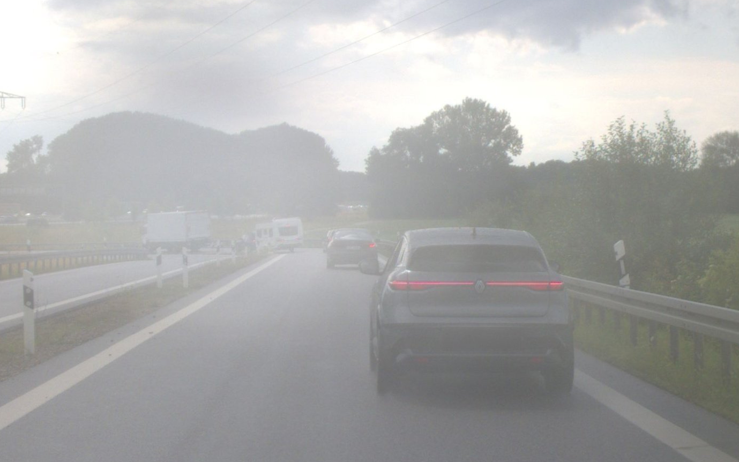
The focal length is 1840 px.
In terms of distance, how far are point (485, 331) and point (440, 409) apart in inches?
28.9

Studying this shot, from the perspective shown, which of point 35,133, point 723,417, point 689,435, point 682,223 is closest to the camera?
point 689,435

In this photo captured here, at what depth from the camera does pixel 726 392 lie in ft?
55.7

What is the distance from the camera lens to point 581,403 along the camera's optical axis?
15.1m

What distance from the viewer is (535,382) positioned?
15.2m

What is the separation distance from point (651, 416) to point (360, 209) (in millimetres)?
2927

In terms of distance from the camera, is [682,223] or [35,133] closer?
[35,133]

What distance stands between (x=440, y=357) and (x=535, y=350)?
0.78 meters

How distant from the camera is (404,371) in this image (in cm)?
1514

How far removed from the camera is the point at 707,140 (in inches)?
1545

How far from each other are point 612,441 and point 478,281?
1.70 m

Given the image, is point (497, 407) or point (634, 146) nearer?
point (497, 407)

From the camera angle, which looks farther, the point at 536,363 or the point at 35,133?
the point at 35,133

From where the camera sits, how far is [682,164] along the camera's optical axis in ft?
127

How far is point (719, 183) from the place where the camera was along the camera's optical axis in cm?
3900

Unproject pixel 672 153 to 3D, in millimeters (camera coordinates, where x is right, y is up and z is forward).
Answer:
(6575, 1684, 39876)

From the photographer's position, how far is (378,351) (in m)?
15.1

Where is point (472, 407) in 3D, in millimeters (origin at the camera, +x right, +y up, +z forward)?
(851, -1450, 15200)

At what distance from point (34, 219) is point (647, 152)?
62.5 feet

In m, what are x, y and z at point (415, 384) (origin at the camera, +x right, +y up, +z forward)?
(0.38, -1.25, 15.11)

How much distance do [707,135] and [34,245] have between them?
19955mm

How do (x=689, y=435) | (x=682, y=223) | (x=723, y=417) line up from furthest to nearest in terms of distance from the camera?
(x=682, y=223) > (x=723, y=417) > (x=689, y=435)

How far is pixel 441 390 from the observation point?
15112 mm
